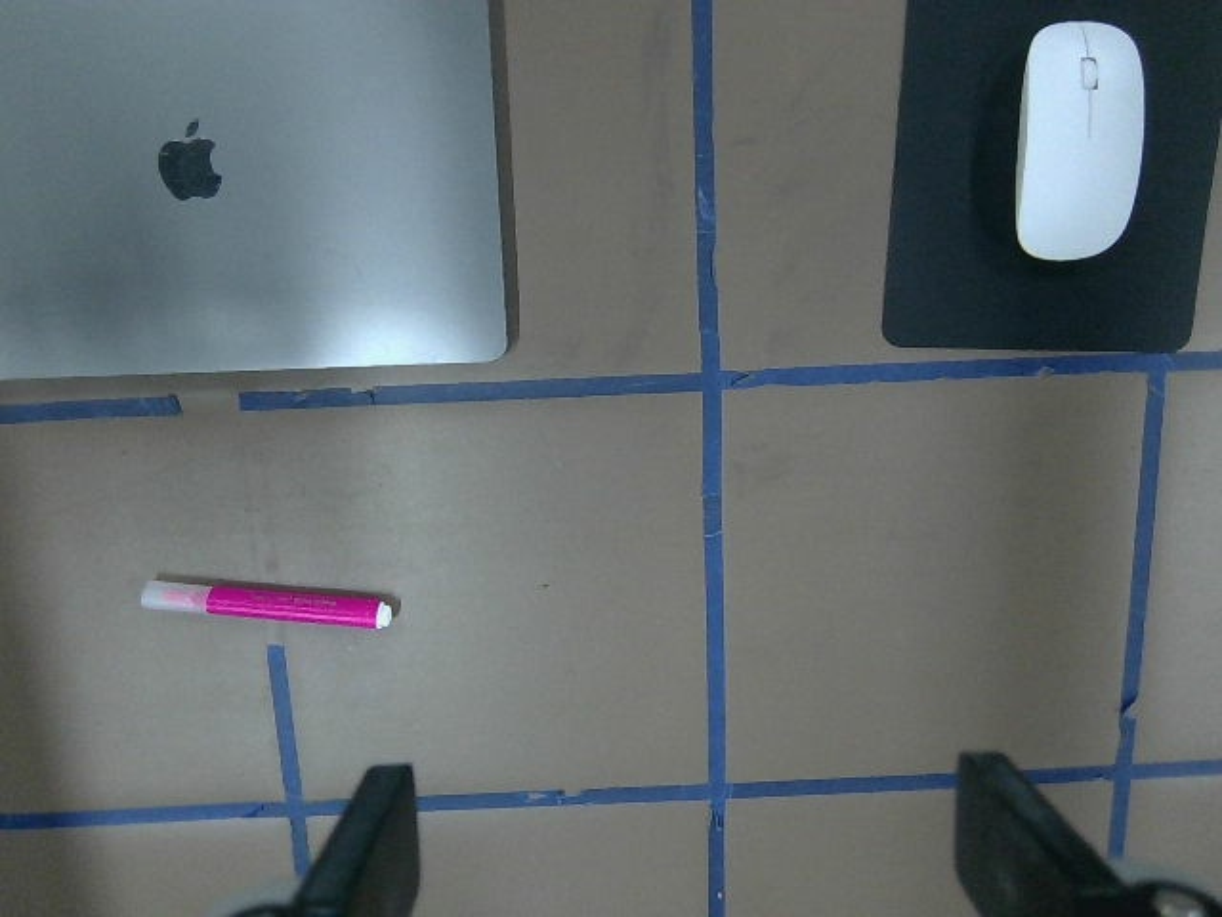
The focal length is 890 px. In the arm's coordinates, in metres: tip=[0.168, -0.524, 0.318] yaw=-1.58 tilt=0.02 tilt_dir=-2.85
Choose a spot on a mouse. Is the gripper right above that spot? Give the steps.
Mouse: at (1083, 81)
Spot straight below the gripper: (635, 486)
Error right in the picture ≈ 0.216 m
Error up in the picture ≈ 0.198 m
Picture right, in the arm's axes = (cos(yaw), sin(yaw)) = (cos(-1.58), sin(-1.58)) = (-0.009, -1.000)
Picture up, in the arm's axes = (-sin(yaw), cos(yaw)) = (1.000, -0.009)
Move = error right · picture right + error up · picture up = 0.216 · (-0.009, -1.000) + 0.198 · (1.000, -0.009) = (0.196, -0.218) m
Goal = tip + move = (0.168, -0.524) + (0.196, -0.218) = (0.364, -0.742) m
Length of the move = √(0.196² + (-0.218)²) = 0.293 m
Lined up (within 0.02 m)? 0.293 ≥ 0.02, so no
